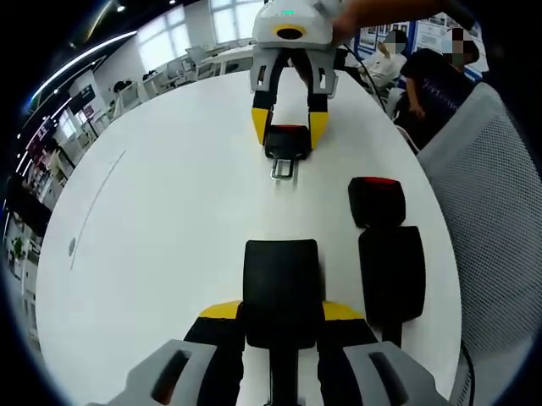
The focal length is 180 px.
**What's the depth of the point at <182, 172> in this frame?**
~0.21 metres

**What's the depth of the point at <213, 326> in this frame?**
~0.07 metres

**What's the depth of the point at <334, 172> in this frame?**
~0.19 metres

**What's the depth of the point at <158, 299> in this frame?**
~0.13 metres

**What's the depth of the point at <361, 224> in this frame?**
~0.15 metres

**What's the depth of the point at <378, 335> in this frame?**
~0.11 metres

